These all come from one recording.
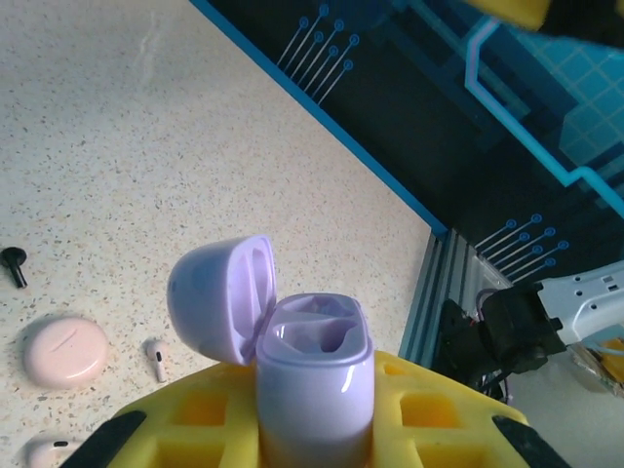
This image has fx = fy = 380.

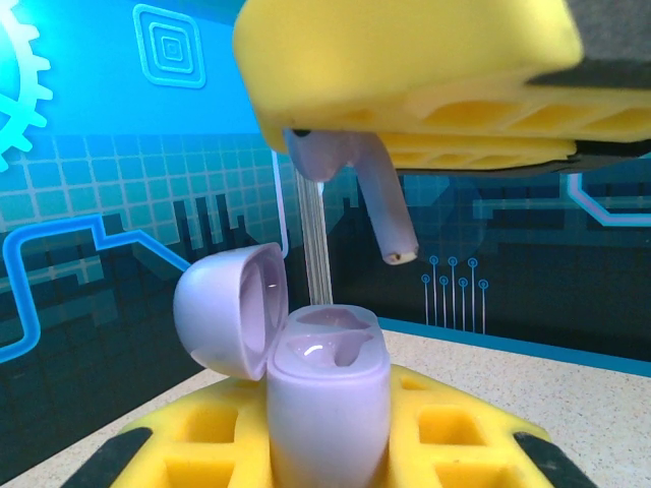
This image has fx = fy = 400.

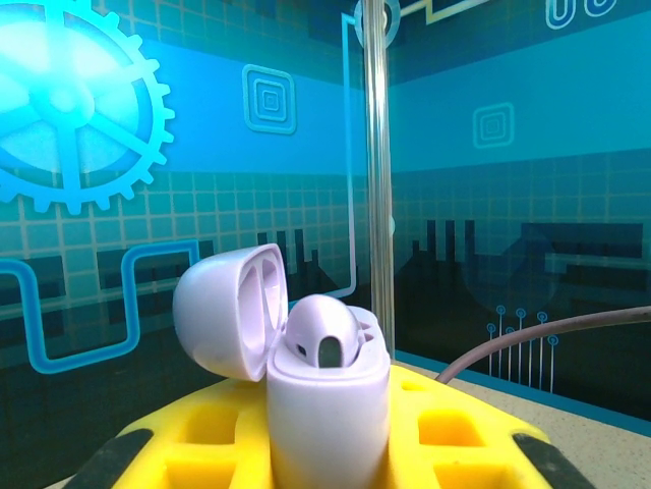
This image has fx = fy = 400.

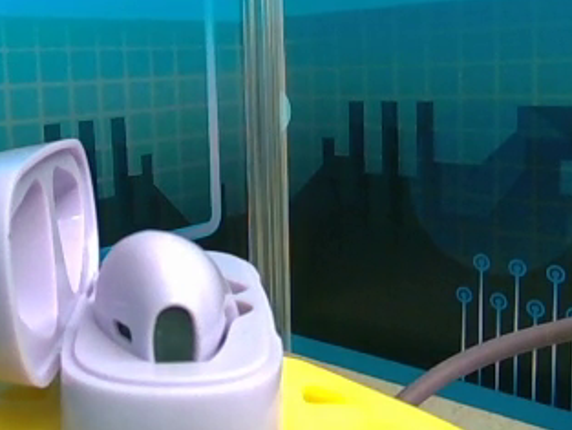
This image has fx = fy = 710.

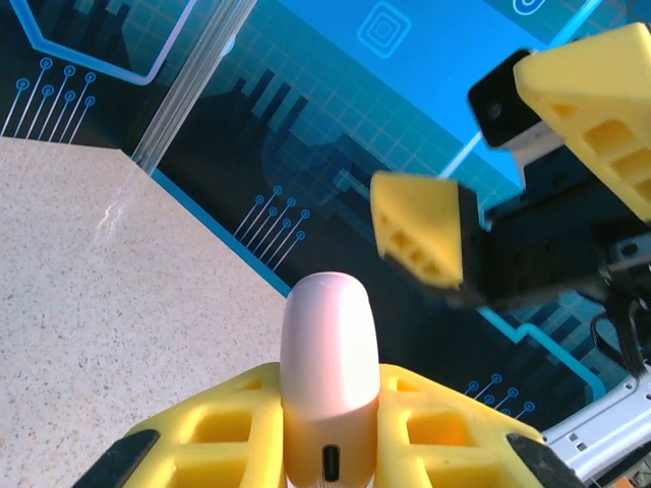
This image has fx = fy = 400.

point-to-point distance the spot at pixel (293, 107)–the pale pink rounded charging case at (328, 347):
28.7 inches.
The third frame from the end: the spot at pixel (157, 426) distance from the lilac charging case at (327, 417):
1.2 inches.
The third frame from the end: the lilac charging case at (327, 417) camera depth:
2.4 inches.
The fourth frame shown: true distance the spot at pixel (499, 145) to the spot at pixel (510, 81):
2.6 inches.
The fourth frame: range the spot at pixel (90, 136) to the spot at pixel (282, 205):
11.5 inches.
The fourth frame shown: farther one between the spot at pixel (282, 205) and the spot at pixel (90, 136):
The spot at pixel (282, 205).
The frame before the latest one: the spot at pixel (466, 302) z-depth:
32.3 inches.
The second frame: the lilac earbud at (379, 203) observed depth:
2.5 inches.
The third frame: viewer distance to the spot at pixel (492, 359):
30.3 inches.
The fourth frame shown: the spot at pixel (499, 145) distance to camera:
30.2 inches.
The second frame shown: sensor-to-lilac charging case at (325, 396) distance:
2.2 inches.
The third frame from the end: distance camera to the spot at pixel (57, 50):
19.7 inches.
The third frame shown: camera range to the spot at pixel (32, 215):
19.1 inches.
